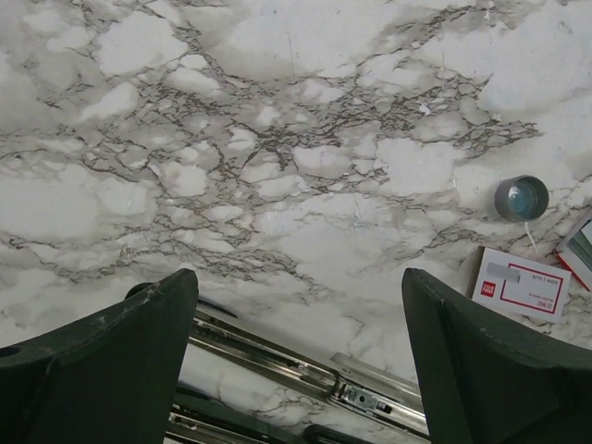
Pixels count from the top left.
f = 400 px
Aligning the TCP with the small box at (520, 286) requires a shift to the right.
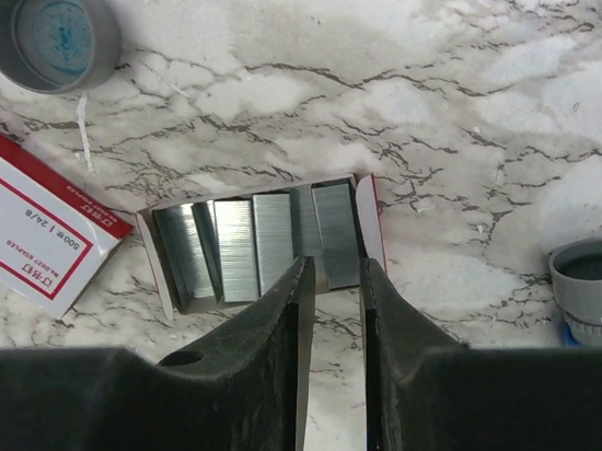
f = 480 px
Aligning the TCP with the grey cap at (597, 265) requires a shift to the right.
